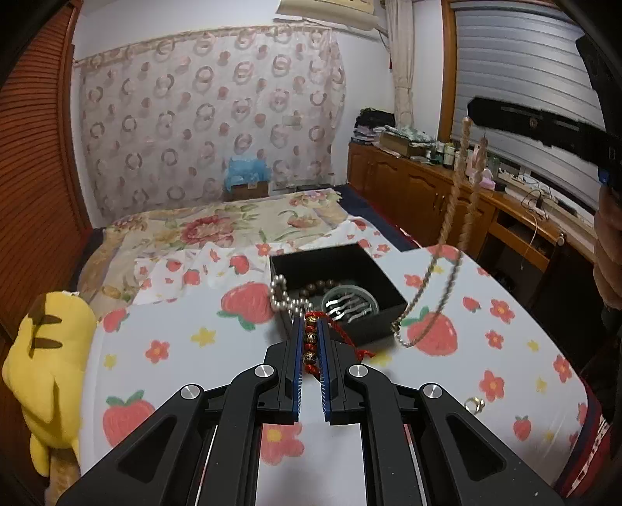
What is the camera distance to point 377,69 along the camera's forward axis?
1.67 metres

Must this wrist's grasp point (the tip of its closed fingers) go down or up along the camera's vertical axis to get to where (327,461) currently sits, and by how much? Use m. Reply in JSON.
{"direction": "down", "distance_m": 0.140}

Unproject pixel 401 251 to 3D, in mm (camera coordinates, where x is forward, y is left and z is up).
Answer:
(944, -375, 58)

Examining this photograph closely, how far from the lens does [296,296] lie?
1.059ft

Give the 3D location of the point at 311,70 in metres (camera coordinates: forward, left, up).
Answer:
(1.535, -0.010, 1.646)

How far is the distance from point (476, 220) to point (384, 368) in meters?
1.28

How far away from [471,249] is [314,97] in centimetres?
169.4

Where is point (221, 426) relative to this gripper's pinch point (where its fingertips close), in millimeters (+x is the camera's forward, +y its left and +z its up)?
(-78, 25, -10)

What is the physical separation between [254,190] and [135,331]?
5.494ft

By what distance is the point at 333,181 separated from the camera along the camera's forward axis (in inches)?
83.92

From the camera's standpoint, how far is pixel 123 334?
0.809 ft

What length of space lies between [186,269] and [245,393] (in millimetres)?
803

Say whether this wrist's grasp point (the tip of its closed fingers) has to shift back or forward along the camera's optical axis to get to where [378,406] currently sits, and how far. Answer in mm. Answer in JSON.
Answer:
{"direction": "back", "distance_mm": 69}

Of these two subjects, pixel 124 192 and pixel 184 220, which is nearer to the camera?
pixel 184 220

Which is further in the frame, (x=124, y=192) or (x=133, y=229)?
(x=124, y=192)

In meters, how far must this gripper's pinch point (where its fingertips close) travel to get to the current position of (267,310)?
0.19

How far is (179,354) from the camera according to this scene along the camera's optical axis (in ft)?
0.79

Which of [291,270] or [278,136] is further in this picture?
[278,136]

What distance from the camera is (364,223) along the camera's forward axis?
3.470ft

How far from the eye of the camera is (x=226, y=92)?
56.58 inches

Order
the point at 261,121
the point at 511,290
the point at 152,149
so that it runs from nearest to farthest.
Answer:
1. the point at 511,290
2. the point at 152,149
3. the point at 261,121

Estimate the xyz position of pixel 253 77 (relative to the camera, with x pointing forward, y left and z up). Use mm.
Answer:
(1437, 457, 1499)

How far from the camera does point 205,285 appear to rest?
680 millimetres

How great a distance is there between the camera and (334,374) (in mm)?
80

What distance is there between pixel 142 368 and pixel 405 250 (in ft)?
3.17

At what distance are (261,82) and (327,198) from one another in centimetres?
119.4

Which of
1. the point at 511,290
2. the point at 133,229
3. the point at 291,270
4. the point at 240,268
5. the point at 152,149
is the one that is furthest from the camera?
the point at 152,149
